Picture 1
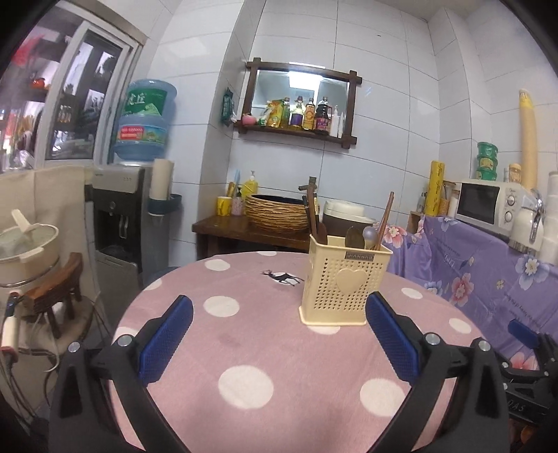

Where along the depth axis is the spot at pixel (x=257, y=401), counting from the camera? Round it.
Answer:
19 cm
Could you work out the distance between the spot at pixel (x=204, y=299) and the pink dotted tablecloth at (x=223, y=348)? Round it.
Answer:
14 cm
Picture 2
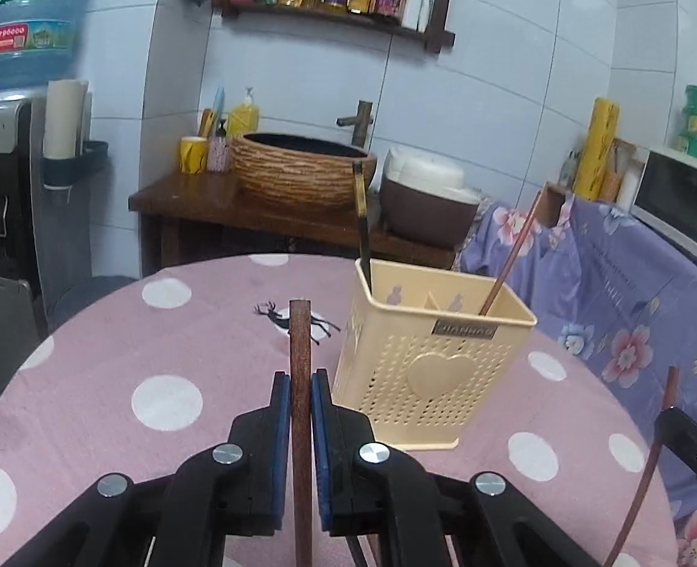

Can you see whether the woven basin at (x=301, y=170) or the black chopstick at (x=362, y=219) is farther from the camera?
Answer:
the woven basin
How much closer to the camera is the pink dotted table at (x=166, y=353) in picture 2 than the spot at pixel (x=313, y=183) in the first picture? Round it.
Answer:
87 cm
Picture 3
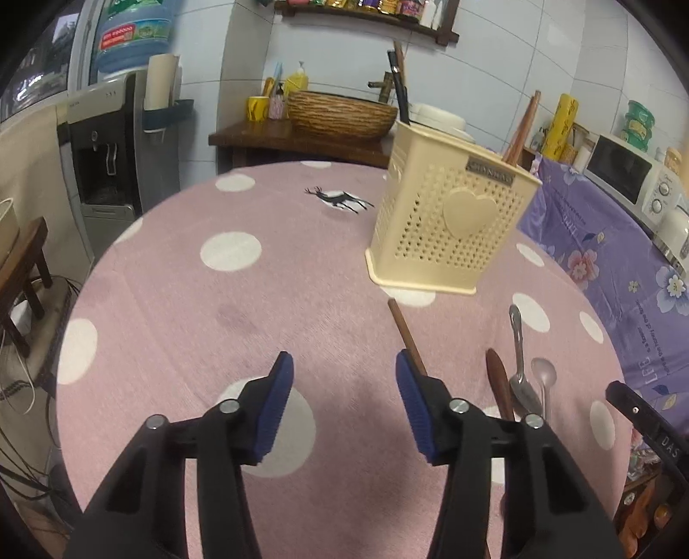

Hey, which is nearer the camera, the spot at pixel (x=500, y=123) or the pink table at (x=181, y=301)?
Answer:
the pink table at (x=181, y=301)
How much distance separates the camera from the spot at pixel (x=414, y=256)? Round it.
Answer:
25 cm
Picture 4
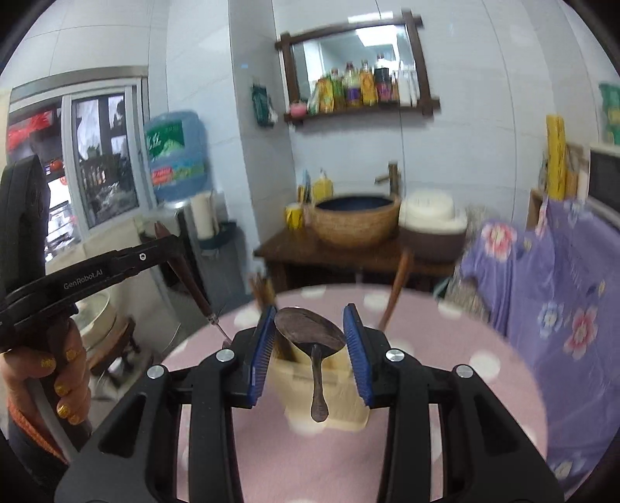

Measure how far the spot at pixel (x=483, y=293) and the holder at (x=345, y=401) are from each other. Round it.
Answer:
62 cm
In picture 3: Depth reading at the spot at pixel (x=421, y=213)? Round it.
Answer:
21 cm
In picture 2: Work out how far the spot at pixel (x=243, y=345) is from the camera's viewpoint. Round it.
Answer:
40 cm
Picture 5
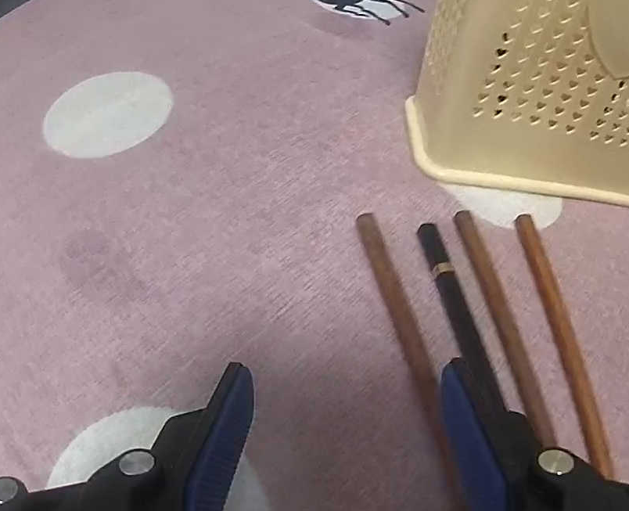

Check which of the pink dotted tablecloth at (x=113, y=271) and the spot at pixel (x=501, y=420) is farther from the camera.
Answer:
the pink dotted tablecloth at (x=113, y=271)
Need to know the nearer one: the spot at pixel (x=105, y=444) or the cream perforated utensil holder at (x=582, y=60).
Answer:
the spot at pixel (x=105, y=444)
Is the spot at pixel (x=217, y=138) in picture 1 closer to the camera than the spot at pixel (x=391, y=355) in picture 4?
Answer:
no
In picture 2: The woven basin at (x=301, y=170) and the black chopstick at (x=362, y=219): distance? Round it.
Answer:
56 cm
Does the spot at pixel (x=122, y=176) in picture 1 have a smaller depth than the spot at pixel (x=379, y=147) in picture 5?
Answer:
no
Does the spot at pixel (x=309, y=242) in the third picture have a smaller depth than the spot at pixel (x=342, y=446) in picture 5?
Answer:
no
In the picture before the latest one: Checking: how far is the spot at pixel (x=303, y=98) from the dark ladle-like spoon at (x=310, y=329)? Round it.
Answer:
128 cm
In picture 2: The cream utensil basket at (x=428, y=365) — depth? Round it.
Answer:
27 cm
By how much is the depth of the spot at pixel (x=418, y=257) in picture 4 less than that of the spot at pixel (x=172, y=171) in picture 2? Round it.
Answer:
27 cm
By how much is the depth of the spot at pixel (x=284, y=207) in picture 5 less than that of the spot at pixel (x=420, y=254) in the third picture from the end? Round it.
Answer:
6 cm
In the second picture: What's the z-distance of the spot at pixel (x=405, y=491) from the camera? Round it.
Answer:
6 cm
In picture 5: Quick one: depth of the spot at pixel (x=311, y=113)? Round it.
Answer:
23 cm
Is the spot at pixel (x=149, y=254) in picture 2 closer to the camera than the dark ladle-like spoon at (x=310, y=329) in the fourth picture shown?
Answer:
no
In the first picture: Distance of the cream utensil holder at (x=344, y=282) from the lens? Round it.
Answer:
34 cm
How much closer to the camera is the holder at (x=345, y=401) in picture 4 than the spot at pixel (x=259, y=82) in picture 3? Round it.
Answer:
58 cm
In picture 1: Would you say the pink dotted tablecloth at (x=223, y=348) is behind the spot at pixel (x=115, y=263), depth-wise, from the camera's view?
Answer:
no
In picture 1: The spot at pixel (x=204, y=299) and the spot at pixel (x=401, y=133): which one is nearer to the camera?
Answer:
the spot at pixel (x=204, y=299)
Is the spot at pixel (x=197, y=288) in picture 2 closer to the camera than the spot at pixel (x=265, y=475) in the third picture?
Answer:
no
